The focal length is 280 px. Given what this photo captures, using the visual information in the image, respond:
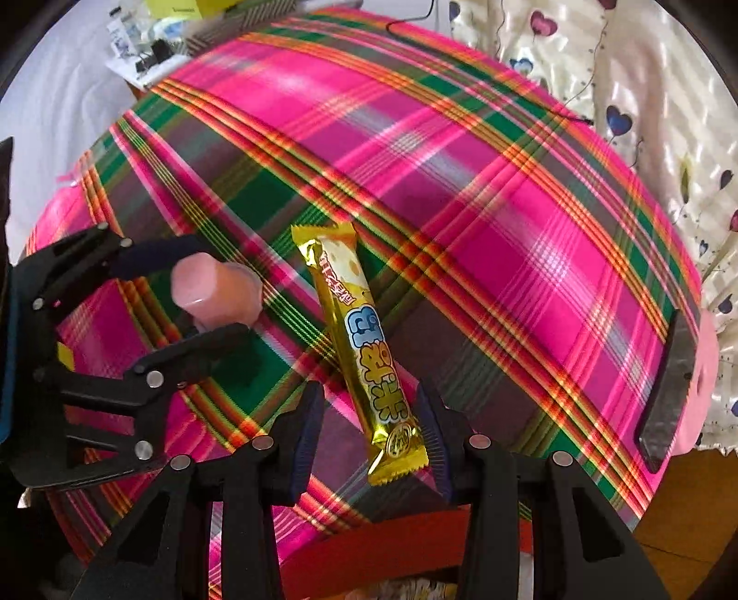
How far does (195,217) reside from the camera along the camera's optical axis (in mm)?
159

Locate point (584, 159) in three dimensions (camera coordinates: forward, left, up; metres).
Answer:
(0.200, -0.227, 0.162)

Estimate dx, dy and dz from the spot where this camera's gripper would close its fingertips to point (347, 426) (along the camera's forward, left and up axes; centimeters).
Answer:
(0.8, 1.2, -2.1)

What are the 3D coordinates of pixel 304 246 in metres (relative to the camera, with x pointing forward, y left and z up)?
(0.138, 0.032, 0.034)

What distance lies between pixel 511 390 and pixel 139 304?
0.241 m

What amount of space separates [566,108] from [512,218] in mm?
255

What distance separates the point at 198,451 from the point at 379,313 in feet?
0.436

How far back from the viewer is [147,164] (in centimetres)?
17.0

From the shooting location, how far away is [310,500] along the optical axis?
12.7cm

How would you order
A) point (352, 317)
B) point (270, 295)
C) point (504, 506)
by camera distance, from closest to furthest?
point (504, 506), point (352, 317), point (270, 295)

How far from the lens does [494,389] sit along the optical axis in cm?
14.6

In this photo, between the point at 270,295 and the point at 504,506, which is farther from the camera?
the point at 270,295

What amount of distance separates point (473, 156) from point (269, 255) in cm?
16.5

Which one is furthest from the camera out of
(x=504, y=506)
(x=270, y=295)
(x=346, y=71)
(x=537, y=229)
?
(x=346, y=71)

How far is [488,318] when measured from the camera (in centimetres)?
15.4

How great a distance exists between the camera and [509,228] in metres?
0.169

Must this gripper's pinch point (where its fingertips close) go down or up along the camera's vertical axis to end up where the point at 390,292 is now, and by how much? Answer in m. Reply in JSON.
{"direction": "up", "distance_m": 0.048}

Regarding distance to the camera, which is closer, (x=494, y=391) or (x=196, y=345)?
(x=196, y=345)

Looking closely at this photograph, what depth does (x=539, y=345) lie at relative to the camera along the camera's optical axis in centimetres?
15.3

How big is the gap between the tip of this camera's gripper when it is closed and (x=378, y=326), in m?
0.031

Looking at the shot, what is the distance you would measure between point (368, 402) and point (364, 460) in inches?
1.60

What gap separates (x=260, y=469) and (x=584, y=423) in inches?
7.75

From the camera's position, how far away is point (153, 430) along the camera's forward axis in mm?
75

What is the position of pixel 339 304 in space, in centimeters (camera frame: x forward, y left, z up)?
(12.9, 1.3, 0.4)

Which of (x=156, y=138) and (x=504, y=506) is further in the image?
(x=156, y=138)

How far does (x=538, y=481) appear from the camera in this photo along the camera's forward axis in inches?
2.38

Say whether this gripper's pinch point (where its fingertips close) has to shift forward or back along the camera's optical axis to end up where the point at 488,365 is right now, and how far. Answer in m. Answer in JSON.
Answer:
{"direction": "forward", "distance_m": 0.019}
